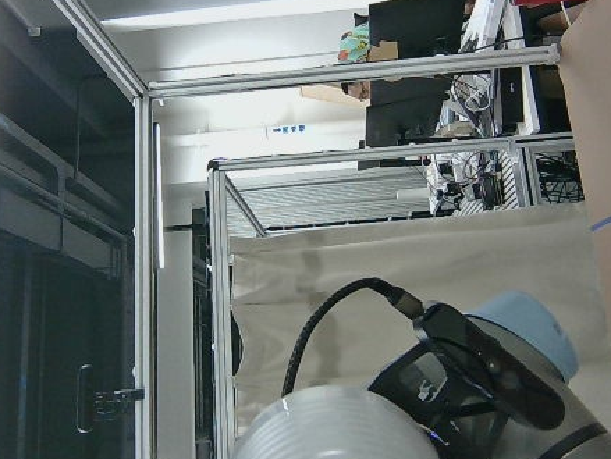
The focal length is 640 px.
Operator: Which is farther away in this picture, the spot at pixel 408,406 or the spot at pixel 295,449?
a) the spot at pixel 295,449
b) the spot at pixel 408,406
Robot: b
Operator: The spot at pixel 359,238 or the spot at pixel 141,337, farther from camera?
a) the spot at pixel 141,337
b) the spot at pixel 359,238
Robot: b
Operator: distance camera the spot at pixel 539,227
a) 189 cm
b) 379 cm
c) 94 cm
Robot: a
